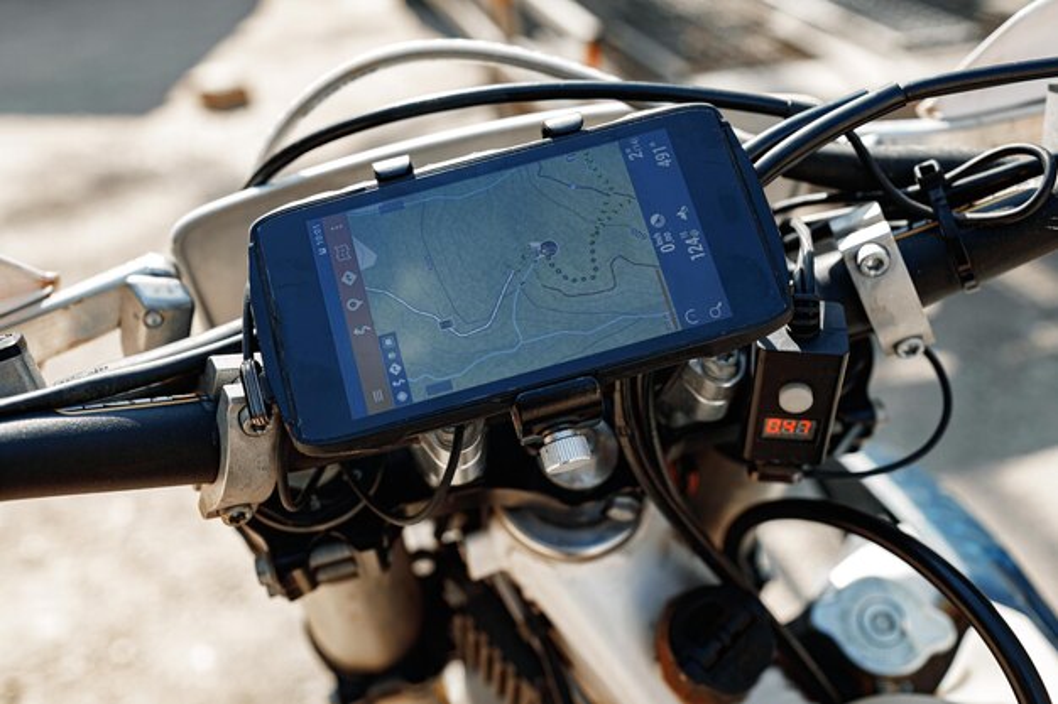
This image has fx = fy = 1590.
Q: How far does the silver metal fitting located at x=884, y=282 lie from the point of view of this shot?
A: 50.2 cm
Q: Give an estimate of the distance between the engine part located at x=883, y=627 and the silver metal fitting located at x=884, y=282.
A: 17.0 cm
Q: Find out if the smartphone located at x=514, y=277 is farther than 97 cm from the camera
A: no
